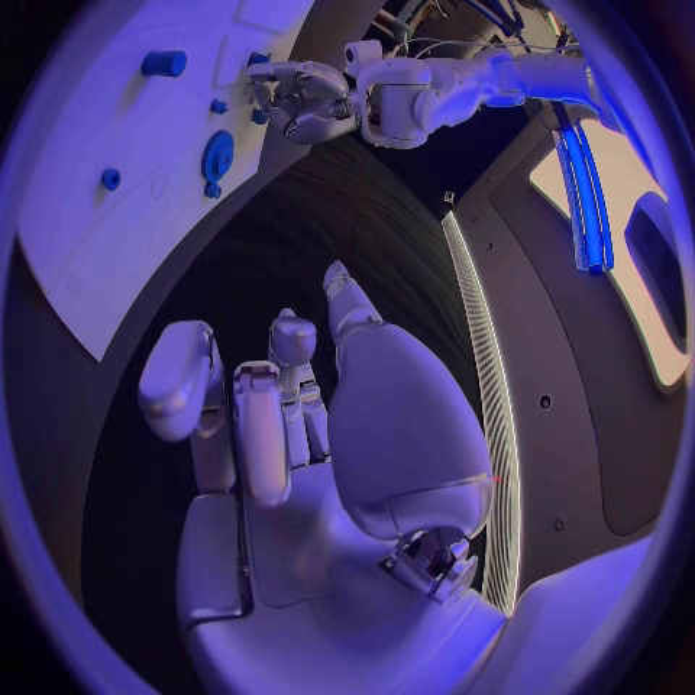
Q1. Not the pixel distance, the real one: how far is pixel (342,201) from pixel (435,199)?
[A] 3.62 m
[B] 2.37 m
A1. B

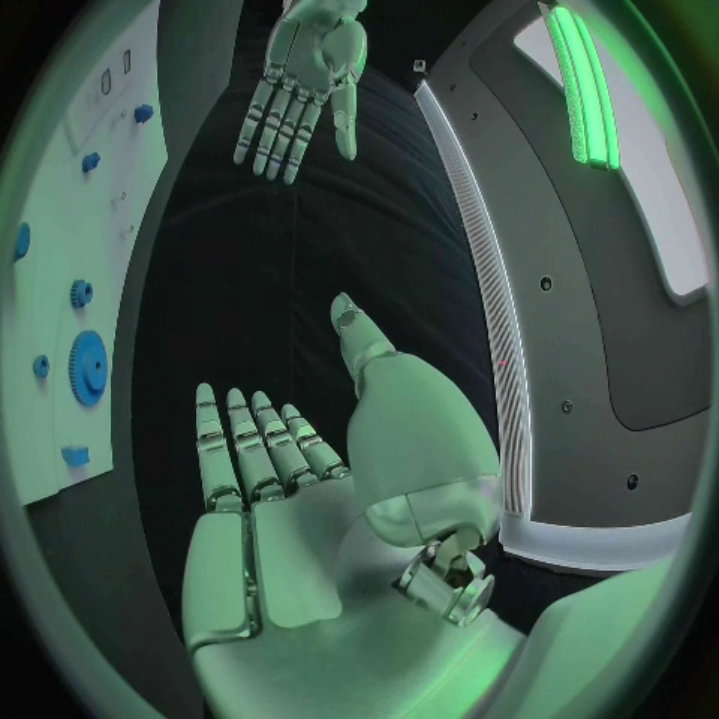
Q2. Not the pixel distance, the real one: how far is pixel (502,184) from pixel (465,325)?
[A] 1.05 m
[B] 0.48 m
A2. A

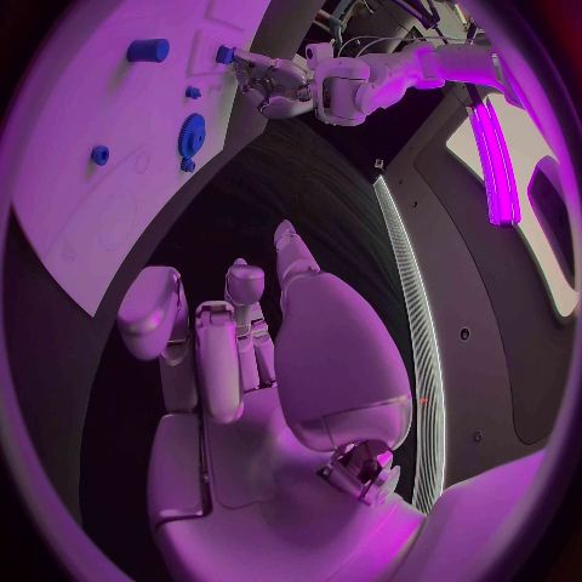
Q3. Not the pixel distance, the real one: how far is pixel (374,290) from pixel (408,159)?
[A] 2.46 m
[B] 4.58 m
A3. A

